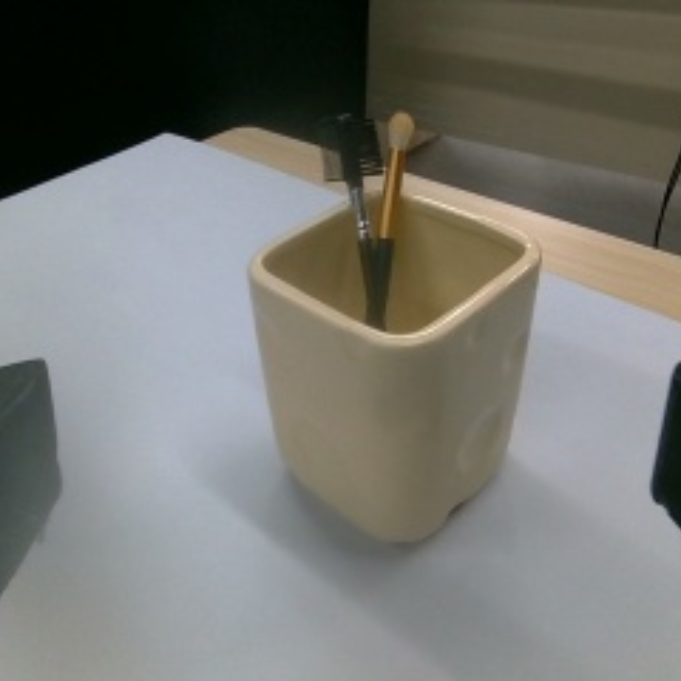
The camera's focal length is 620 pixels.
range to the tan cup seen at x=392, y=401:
191 mm
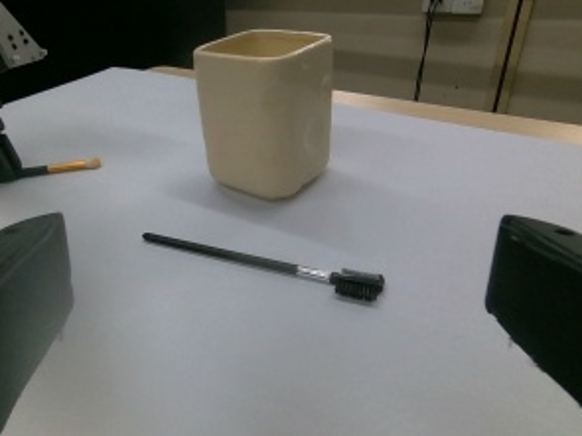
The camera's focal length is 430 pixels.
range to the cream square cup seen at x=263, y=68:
271 mm
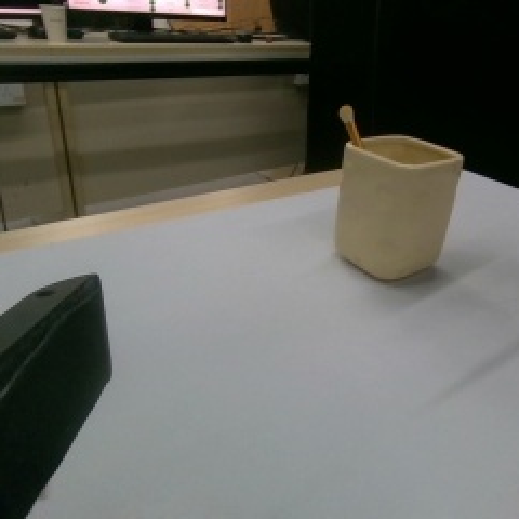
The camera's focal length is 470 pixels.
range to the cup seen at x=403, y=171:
369 mm
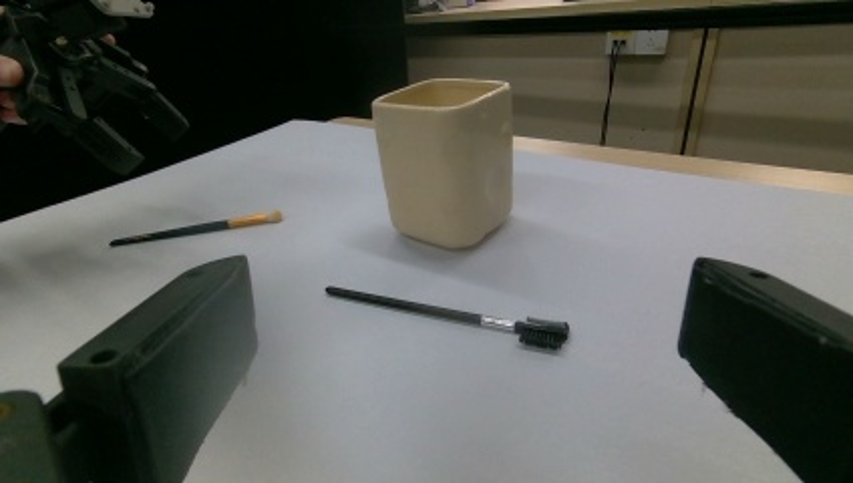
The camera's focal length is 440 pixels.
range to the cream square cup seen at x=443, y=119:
276 mm
